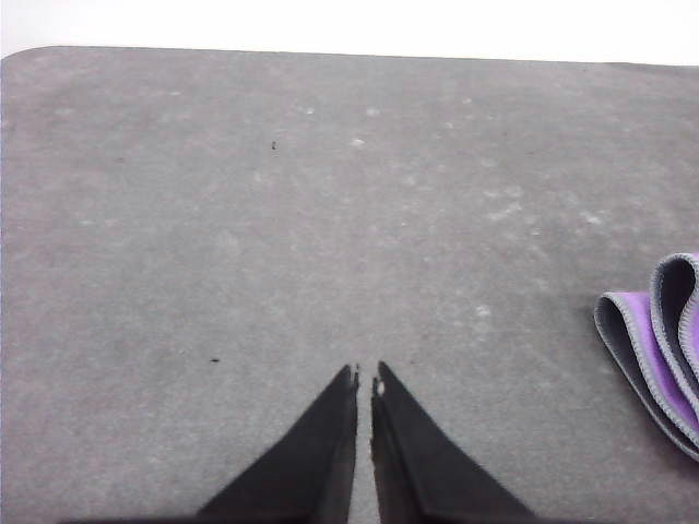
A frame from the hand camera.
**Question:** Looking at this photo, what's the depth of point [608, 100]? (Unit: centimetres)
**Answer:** It's about 59.0 centimetres away.

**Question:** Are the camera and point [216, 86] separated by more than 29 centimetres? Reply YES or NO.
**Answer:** YES

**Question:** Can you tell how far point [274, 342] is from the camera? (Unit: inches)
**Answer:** Looks like 10.6 inches.

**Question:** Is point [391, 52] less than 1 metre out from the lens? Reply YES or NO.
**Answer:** YES

